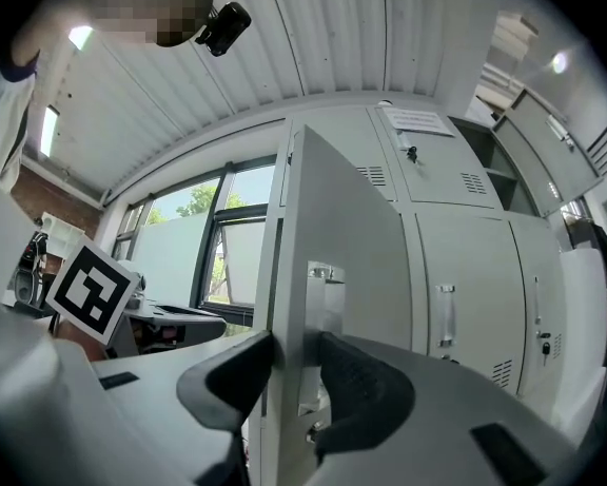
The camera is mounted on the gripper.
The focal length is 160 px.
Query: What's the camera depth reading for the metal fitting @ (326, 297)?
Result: Somewhere near 109mm.
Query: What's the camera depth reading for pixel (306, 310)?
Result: Somewhere near 100mm.
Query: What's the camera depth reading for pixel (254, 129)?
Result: Somewhere near 1235mm.
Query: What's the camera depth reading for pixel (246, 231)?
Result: Somewhere near 1315mm.
